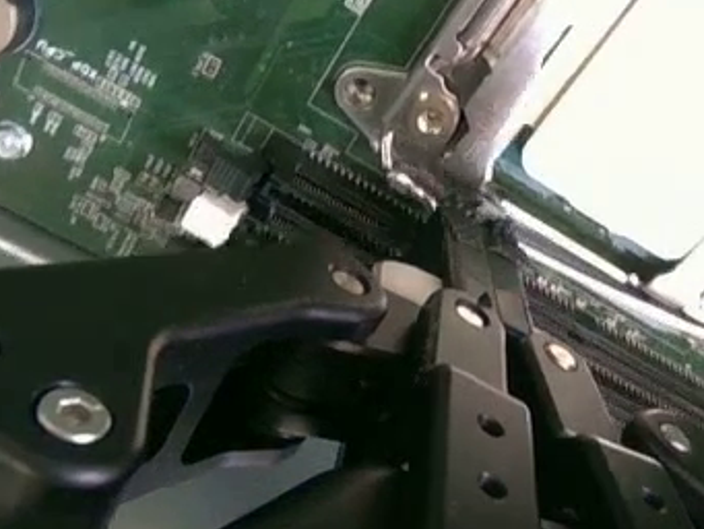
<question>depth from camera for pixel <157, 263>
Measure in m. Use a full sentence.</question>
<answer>Relative to the camera, pixel <157, 263> sits at a depth of 0.096 m.</answer>
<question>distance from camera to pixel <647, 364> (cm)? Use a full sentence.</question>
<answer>The z-distance from the camera to pixel <647, 364> is 17.4 cm.</answer>
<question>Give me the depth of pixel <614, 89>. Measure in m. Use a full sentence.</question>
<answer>The depth of pixel <614, 89> is 0.136 m.</answer>
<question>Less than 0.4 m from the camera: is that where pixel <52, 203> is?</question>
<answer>Yes.</answer>
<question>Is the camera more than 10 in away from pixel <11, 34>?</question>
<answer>No.</answer>
